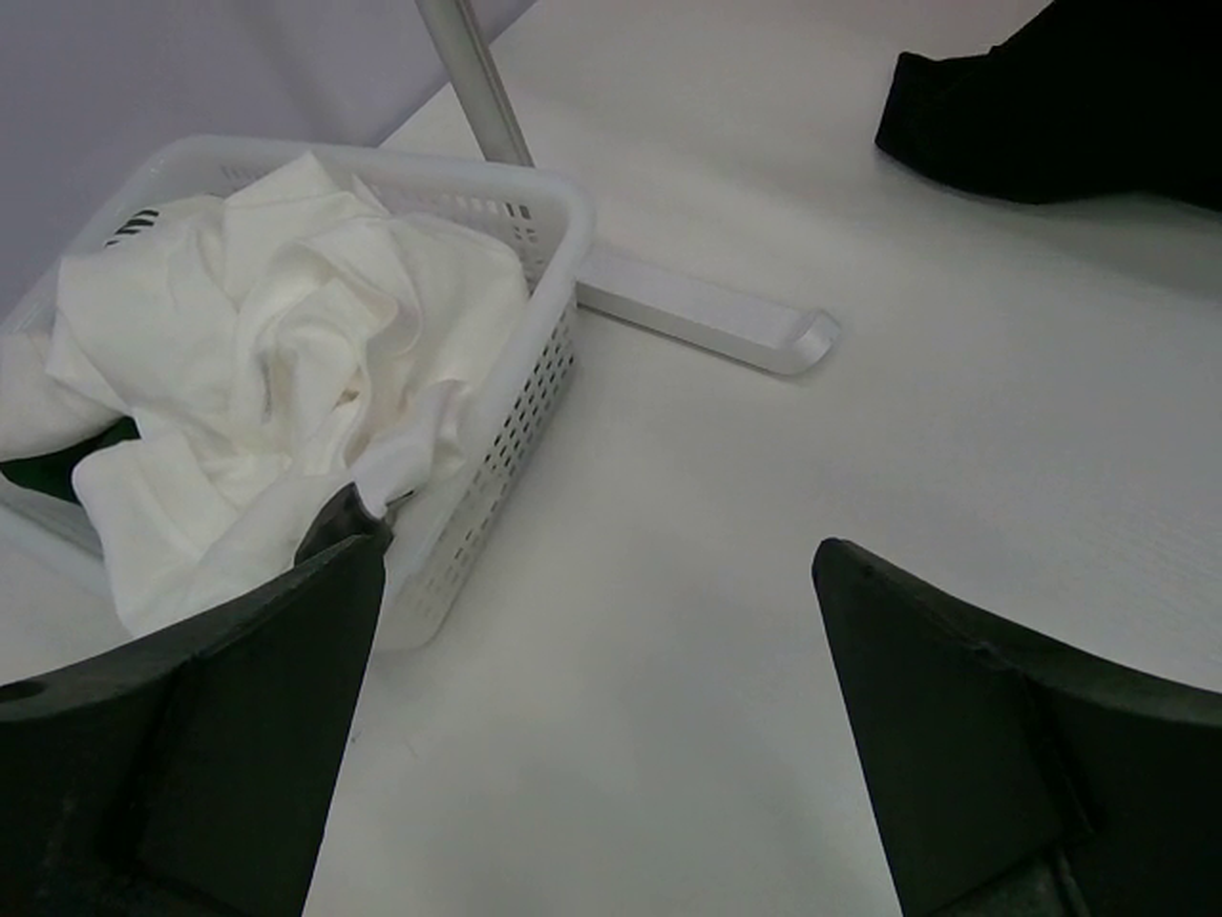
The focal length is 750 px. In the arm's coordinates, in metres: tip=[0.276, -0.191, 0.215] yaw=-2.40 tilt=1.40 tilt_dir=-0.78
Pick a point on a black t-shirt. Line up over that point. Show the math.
Black t-shirt: at (1070, 115)
Where the gripper would land: (745, 739)
Error right in the image ≈ 0.193 m
Error up in the image ≈ 0.280 m
Image right, in the arm's axes = (cos(yaw), sin(yaw)) = (cos(-2.40), sin(-2.40)) = (-0.737, -0.675)
Image up, in the arm's axes = (-sin(yaw), cos(yaw)) = (0.675, -0.737)
Move = error right × image right + error up × image up = 0.193 × (-0.737, -0.675) + 0.280 × (0.675, -0.737) = (0.047, -0.337) m
Goal = tip + move = (0.276, -0.191) + (0.047, -0.337) = (0.323, -0.528) m
Length of the move = √(0.047² + (-0.337)²) = 0.340 m
Lined up already (within 0.02 m)? 0.340 ≥ 0.02, so no
